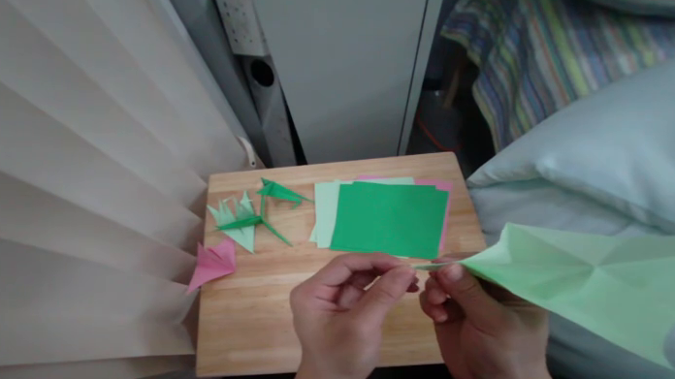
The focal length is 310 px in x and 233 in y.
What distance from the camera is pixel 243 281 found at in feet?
1.32

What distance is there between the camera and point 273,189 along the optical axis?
46.4 centimetres

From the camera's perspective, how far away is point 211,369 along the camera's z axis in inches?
12.44

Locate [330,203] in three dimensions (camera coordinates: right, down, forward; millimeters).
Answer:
(-11, 28, 475)

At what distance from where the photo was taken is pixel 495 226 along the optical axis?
0.43 m

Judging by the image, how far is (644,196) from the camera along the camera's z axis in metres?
0.30

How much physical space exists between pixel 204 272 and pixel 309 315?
0.27m

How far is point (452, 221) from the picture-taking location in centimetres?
44.4

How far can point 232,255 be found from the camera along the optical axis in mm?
429

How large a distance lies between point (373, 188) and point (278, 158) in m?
0.50

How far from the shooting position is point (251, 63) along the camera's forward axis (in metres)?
0.77

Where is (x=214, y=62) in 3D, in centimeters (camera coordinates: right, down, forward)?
(-23.4, -30.5, 69.6)

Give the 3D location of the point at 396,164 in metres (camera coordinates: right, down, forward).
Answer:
(0.092, -0.048, 0.520)

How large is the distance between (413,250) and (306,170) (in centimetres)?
24.0

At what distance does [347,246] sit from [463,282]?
0.851ft

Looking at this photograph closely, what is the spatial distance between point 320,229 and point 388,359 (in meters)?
0.25

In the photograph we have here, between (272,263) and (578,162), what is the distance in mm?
389

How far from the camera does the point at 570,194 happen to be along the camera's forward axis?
389 millimetres
